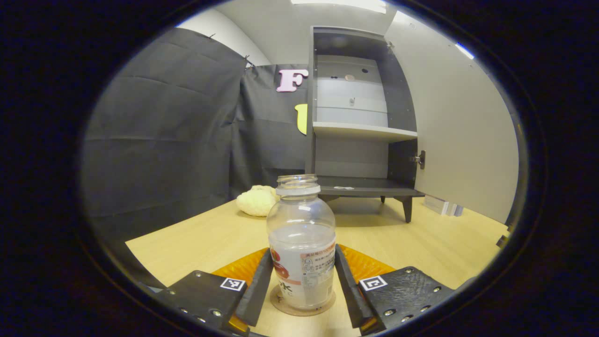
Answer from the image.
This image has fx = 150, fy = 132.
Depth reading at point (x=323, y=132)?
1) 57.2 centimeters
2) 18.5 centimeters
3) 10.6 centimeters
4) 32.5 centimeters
1

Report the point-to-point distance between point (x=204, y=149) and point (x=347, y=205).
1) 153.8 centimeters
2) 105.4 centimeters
2

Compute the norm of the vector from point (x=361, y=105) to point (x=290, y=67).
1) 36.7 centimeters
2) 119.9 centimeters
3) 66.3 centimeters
2

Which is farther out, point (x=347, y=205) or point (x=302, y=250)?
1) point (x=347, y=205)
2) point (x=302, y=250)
1

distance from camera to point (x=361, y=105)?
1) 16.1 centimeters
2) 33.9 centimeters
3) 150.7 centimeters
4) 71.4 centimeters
4

